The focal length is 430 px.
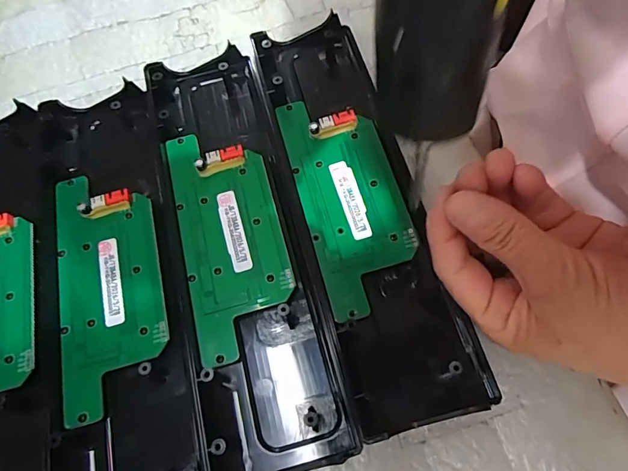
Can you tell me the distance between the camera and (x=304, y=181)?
245 mm

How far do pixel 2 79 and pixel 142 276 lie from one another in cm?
19.9

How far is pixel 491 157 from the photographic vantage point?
0.546 feet

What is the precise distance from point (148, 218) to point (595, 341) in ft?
0.72

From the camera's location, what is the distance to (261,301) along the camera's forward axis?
0.22 metres

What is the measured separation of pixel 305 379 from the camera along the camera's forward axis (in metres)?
0.21

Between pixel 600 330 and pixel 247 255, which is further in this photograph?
pixel 247 255

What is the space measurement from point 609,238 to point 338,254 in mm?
121

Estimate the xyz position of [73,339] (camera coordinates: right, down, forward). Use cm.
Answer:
(-12.3, 5.3, 21.8)

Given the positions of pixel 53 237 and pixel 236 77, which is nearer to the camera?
pixel 53 237

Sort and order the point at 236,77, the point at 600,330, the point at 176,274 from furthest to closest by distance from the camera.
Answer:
the point at 236,77
the point at 176,274
the point at 600,330

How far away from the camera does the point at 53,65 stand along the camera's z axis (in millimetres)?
304

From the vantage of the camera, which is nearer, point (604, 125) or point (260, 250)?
point (604, 125)

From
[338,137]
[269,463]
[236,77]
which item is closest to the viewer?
[269,463]

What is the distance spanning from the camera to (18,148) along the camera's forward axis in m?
0.27

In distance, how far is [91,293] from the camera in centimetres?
22.7

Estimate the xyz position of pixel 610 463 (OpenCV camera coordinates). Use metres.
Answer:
(0.133, 0.102, 0.191)

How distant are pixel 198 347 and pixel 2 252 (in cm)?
12.9

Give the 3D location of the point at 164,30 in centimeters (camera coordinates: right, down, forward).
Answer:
(-10.9, -14.9, 31.1)

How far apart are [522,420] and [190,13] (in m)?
0.33

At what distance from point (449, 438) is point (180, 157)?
0.21 metres

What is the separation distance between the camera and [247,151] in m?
0.25

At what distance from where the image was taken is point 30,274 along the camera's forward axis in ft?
0.77
